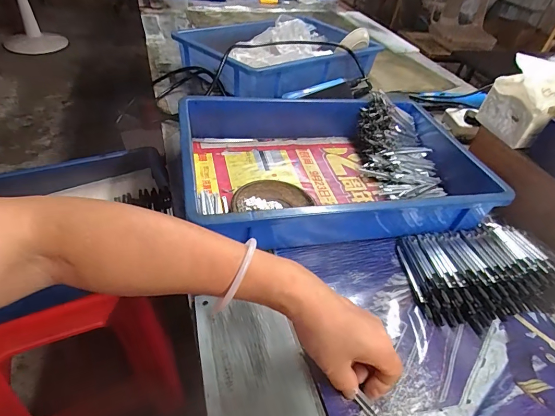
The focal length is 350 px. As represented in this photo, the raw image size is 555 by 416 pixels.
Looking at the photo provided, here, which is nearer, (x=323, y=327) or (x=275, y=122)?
(x=323, y=327)

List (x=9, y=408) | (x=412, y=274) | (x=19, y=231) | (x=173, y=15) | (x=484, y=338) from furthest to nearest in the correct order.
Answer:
(x=173, y=15) → (x=9, y=408) → (x=412, y=274) → (x=484, y=338) → (x=19, y=231)

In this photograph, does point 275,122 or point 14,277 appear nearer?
point 14,277

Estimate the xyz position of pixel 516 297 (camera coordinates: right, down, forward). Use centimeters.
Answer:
(28.3, 10.7, 41.9)

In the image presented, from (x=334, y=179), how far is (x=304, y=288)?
0.314 metres

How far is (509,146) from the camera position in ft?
1.693

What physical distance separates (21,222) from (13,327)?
37.2 cm

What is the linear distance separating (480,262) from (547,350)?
0.372ft

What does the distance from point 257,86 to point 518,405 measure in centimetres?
59.6

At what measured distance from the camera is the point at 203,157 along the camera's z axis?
1.854 feet

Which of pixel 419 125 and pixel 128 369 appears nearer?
pixel 419 125

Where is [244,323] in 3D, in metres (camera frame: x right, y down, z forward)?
(-0.034, 0.121, 0.367)

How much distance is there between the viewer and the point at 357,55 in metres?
0.794

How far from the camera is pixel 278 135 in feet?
2.093

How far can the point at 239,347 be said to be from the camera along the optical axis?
0.347 meters

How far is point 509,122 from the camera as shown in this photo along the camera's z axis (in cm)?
51.0

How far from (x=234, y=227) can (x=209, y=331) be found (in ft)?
0.359

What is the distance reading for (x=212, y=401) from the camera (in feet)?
1.009

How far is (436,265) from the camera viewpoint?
44.0 centimetres

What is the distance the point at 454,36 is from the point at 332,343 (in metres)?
2.234

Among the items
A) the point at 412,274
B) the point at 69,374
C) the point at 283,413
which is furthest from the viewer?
the point at 69,374

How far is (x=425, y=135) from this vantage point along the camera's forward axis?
2.038 ft

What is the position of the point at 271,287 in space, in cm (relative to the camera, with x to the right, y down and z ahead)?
(-0.5, 6.2, 27.7)
